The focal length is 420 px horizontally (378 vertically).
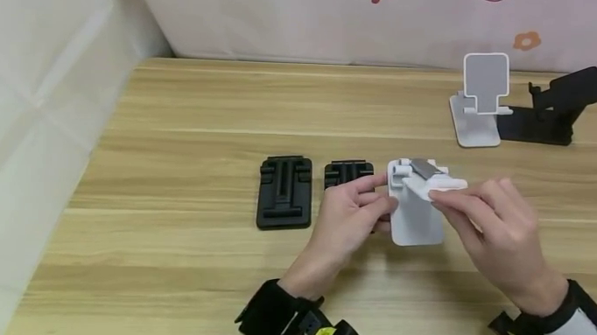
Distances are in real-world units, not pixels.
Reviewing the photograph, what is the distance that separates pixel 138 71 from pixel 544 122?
663 millimetres

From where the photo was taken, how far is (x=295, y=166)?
596 millimetres

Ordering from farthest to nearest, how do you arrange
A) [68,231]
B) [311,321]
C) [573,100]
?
1. [68,231]
2. [573,100]
3. [311,321]

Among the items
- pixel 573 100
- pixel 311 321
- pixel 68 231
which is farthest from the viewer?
pixel 68 231

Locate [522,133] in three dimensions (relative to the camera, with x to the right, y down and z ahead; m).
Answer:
(0.342, -0.057, 0.587)

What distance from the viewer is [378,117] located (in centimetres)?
65.1

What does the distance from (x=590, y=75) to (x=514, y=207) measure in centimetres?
32.6

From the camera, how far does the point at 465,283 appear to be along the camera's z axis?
0.51 metres

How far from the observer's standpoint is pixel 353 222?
42.2cm

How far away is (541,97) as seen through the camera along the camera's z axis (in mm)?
548

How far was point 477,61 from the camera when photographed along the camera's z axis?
0.54 metres

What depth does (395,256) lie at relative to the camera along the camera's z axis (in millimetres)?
532

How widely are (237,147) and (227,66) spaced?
7.72 inches

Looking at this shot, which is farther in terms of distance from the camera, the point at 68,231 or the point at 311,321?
the point at 68,231

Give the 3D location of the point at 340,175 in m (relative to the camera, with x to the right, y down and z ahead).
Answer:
(0.058, 0.013, 0.580)

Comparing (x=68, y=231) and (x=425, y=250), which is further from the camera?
(x=68, y=231)

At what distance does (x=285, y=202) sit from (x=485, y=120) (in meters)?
0.34

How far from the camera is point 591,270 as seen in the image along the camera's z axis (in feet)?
1.56

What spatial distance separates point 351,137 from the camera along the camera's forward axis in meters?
0.63

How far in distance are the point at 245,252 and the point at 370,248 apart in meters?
0.16

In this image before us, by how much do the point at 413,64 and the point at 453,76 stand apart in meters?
0.08

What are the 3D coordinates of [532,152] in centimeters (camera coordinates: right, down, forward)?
(35.6, -2.4, 58.3)
